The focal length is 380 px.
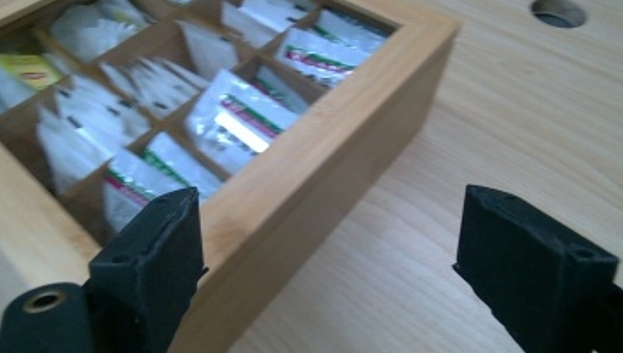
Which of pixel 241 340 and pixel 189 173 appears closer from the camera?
pixel 189 173

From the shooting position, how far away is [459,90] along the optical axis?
302 mm

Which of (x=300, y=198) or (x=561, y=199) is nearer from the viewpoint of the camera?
(x=300, y=198)

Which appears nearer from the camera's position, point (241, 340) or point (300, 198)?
point (300, 198)

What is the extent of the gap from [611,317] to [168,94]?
0.652ft

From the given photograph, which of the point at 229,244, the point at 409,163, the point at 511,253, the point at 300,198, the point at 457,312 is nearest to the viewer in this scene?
the point at 511,253

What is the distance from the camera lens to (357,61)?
20.6cm

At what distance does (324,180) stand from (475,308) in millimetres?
116

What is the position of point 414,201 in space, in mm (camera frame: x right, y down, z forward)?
(66, 16, 245)

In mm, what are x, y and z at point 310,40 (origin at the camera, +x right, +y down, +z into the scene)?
(-1, -77, 214)

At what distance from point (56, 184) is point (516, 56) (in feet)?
1.154

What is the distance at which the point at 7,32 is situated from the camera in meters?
0.217

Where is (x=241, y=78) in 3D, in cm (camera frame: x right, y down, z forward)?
(-3.6, -5.0, 19.3)

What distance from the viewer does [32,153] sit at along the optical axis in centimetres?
19.8

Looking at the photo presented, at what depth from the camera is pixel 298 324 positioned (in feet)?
0.663

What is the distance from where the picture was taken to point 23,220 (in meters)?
0.137

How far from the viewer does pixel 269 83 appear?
0.700 feet

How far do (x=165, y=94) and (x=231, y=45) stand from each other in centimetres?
4.8

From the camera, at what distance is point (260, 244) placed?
0.491ft

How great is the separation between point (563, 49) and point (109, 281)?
0.388m

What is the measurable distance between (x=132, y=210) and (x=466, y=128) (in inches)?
9.05

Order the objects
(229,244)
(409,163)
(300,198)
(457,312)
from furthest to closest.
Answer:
1. (409,163)
2. (457,312)
3. (300,198)
4. (229,244)

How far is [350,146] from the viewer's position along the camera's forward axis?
0.173 meters
